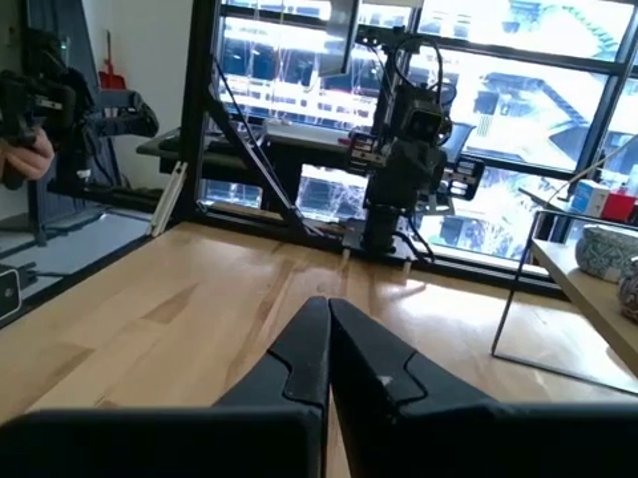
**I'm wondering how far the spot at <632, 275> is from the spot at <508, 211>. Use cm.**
Close to 369.4 cm.

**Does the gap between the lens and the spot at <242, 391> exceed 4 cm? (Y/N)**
Y

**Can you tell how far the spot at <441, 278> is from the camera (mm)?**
I'd say 748 mm.

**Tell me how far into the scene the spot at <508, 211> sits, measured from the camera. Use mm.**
That's 3714 mm.

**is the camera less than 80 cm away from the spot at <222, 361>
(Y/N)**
Y

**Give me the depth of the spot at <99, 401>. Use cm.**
Depth: 32.5 cm.

